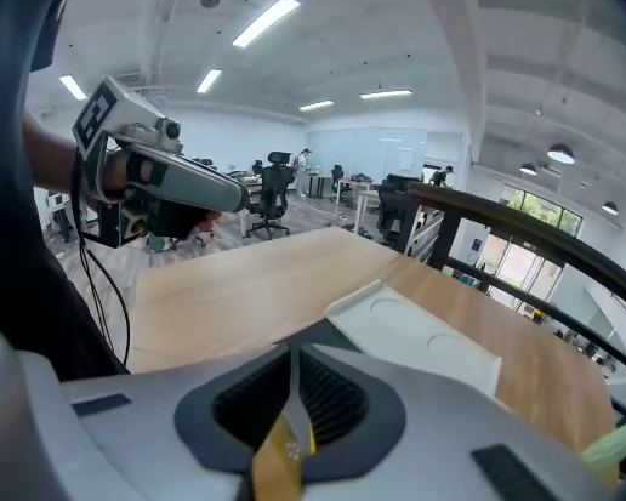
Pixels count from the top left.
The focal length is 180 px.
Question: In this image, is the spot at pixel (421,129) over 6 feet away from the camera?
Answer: yep

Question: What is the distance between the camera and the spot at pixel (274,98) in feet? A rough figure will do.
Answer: 15

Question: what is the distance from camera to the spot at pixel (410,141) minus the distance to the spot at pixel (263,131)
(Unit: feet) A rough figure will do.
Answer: -3

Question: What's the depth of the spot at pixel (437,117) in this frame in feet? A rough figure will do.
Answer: 11

